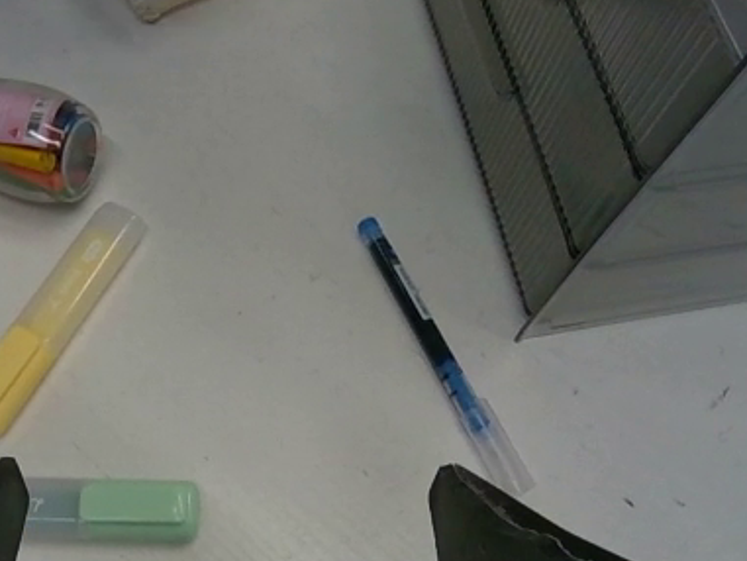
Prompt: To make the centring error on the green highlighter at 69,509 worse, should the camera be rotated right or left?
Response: Right.

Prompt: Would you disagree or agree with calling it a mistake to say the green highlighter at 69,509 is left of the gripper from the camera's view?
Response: Disagree.

